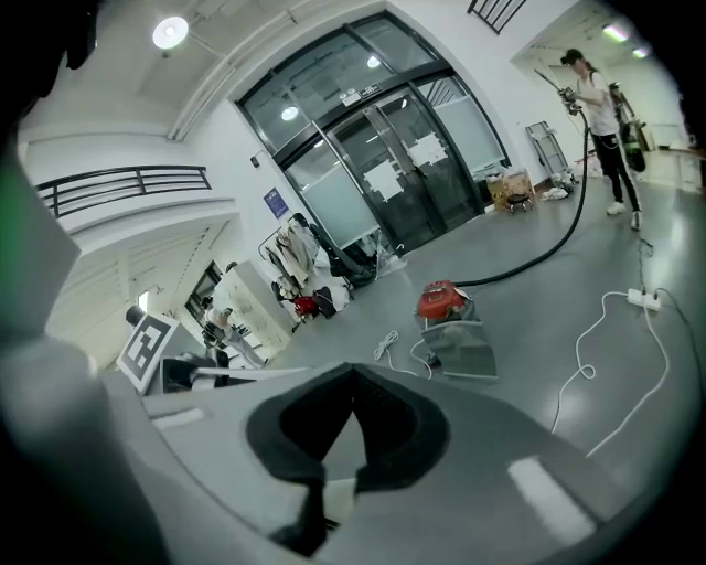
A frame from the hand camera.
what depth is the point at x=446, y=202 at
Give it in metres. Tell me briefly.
Approximately 2.40 m.
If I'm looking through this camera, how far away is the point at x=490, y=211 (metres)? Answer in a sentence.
It's 2.21 m away.
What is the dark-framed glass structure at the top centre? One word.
Doors
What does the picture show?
A fisheye view past a gripper into a large white-walled room with a grey floor, glass doors, a rack of clothes, a red device with a long black hose, white cables and a standing person in a cap.
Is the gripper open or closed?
Its tips are together, with a gap lower down between the fingers.
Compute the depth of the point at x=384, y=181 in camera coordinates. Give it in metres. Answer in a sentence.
The camera is 2.44 m from the point at x=384, y=181.
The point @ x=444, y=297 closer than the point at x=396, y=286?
yes
